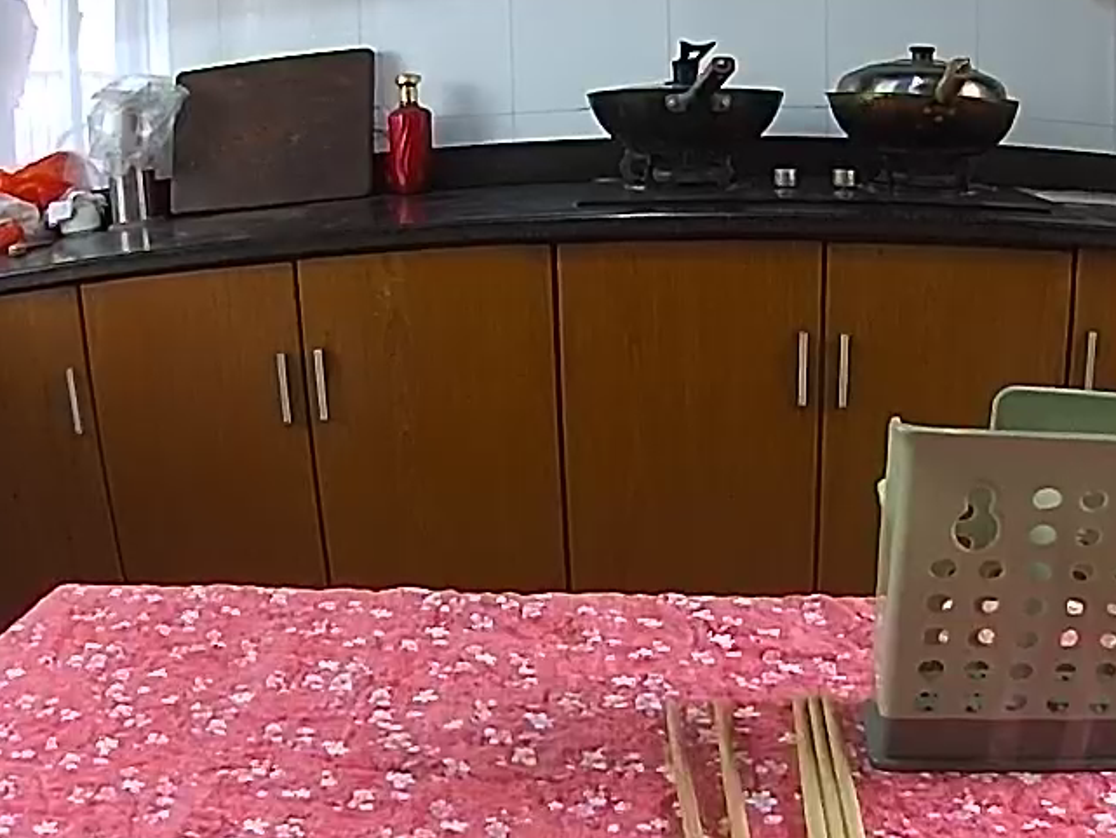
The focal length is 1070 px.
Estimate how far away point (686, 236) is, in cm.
143.0
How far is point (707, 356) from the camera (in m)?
1.499
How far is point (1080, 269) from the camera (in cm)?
145.6
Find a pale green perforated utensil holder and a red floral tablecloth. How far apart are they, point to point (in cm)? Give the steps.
Pale green perforated utensil holder: pixel (1052, 586), depth: about 38.5 cm
Red floral tablecloth: pixel (382, 830), depth: about 37.9 cm
Offset in the image plane: about 26.6 cm
Depth offset = 38.5 - 37.9 = 0.6 cm
Distance = sqrt(offset in the image plane^2 + depth offset^2) = sqrt(26.6^2 + 0.6^2) = 26.6 cm
